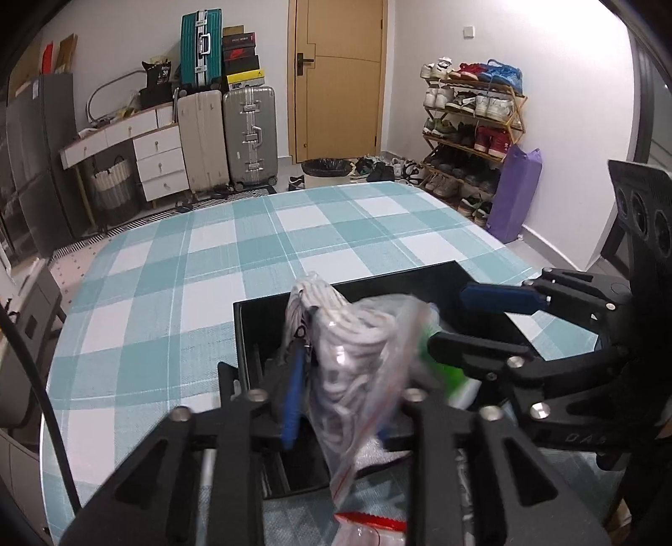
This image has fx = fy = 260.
shoe rack in frame	Yes
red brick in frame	No
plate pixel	No plate in view
the spot at pixel <122, 316> camera distance	23 centimetres
